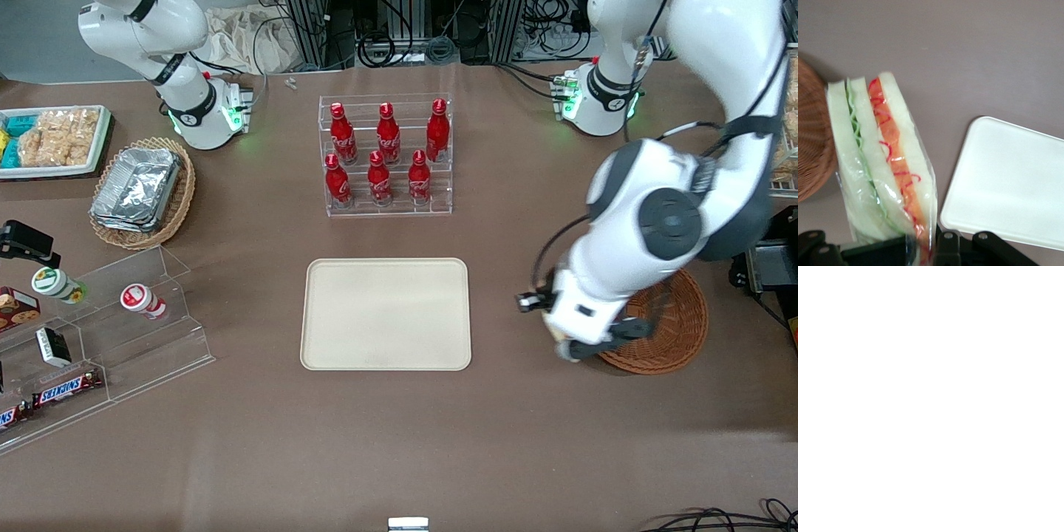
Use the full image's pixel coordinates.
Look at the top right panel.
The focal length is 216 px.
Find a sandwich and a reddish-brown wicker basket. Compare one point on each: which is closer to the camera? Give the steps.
Sandwich: pixel (881, 166), depth ≈ 12.2 cm
Reddish-brown wicker basket: pixel (798, 138), depth ≈ 39.0 cm
Compare the depths: 12.2 < 39.0
Closer: sandwich
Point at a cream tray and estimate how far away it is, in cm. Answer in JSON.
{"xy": [1030, 183], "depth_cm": 48.3}
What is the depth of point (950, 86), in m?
0.41
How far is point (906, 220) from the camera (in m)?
0.12
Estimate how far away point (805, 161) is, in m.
0.40
